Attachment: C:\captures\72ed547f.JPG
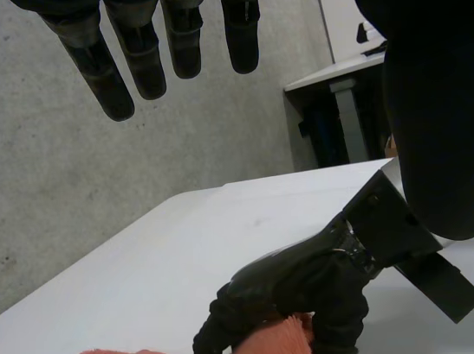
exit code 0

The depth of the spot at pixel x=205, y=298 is 40.6 centimeters.
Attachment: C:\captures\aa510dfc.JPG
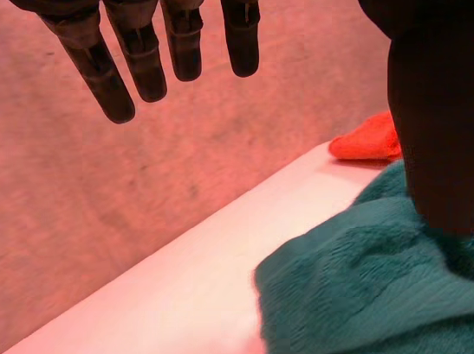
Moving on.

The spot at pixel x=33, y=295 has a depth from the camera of 60.0 centimeters.
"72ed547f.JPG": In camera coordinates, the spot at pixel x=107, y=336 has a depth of 40.0 centimeters.
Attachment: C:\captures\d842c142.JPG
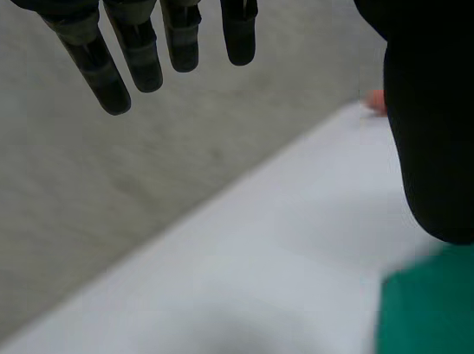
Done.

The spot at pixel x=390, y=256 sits 27.1 centimeters from the camera.
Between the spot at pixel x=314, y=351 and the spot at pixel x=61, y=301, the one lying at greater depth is the spot at pixel x=61, y=301.
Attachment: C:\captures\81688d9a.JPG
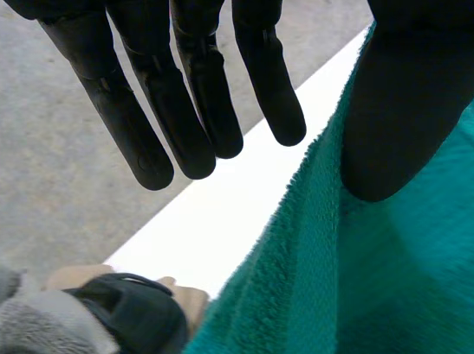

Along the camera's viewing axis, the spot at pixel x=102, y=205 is 63.8 centimeters out.
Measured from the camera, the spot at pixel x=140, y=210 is 66.6 centimeters away.
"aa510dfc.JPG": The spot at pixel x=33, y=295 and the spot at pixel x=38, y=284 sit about 2.0 centimeters from each other.
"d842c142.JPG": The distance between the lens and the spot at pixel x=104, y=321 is 40.3 centimeters.
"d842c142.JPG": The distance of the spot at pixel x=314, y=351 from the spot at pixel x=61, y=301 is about 44.7 centimeters.
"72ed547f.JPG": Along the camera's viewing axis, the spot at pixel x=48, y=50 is 72.9 centimeters out.
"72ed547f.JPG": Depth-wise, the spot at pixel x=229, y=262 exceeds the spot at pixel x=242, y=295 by 25.8 centimeters.
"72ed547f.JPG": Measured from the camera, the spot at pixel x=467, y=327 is 25.4 centimeters away.
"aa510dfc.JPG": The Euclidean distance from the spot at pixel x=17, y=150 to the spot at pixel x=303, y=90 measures 71.5 centimeters.
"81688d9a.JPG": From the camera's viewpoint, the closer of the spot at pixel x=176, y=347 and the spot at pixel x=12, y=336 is the spot at pixel x=12, y=336.
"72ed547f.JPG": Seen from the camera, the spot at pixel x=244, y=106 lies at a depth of 137.8 centimeters.
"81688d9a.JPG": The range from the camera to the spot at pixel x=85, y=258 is 63.7 centimeters.
